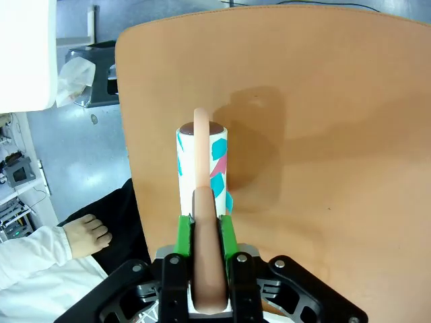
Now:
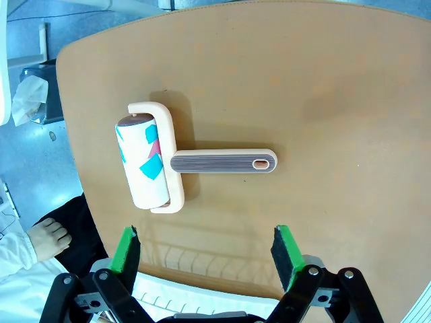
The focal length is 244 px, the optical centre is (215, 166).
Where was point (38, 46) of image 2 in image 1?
[86, 28]
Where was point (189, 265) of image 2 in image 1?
hidden
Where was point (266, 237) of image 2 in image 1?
[333, 266]
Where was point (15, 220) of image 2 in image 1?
[46, 197]
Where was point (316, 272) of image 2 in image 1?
on the gripper
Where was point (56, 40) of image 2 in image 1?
[105, 23]
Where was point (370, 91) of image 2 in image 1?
out of view
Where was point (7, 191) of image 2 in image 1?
[40, 168]
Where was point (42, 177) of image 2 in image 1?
[79, 159]
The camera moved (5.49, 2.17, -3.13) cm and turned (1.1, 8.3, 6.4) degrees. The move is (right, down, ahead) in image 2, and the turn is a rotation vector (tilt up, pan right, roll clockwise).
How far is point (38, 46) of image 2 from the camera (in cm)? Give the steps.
Match in image 1: (86, 28)
Lens distortion: too large to triangulate
Depth by eye ≈ 124.1 cm
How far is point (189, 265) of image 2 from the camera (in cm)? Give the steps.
Match in image 1: hidden, so can't triangulate
Depth by eye ≈ 38.0 cm
